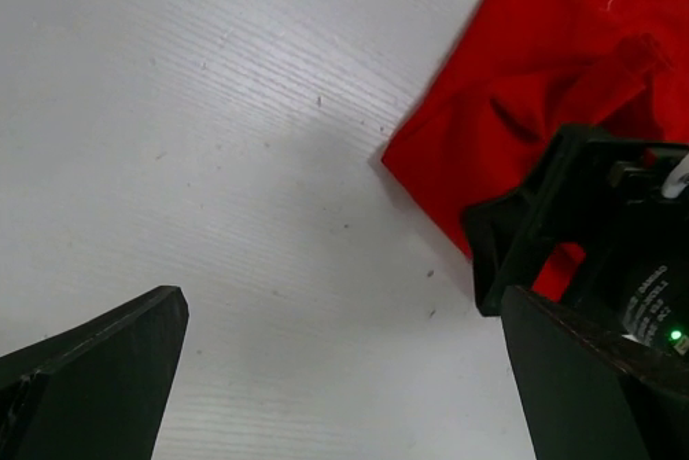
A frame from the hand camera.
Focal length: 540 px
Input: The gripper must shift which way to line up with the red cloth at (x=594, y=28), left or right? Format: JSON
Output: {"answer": "right"}
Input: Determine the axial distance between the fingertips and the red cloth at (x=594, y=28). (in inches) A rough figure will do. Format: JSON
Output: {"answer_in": 11}
